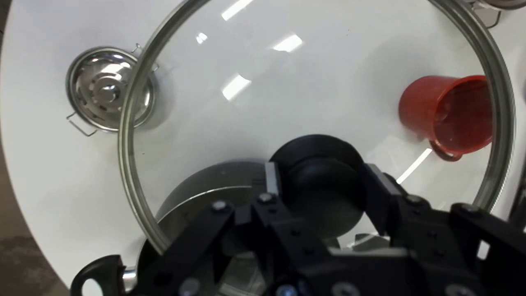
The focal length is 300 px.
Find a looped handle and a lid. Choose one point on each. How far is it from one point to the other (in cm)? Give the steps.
Looped handle: pixel (68, 117), depth ≈ 39.1 cm
Lid: pixel (289, 69), depth ≈ 39.7 cm
Gap across the image ≈ 29.4 cm
Depth gap = 39.7 − 39.1 = 0.6 cm
Total distance = √(gap across the image² + depth gap²) = √(29.4² + 0.6²) = 29.4 cm
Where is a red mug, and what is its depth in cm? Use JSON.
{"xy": [452, 112], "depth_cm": 41.9}
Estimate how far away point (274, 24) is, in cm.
37.7
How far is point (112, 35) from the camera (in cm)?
36.4
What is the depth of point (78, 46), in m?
0.37
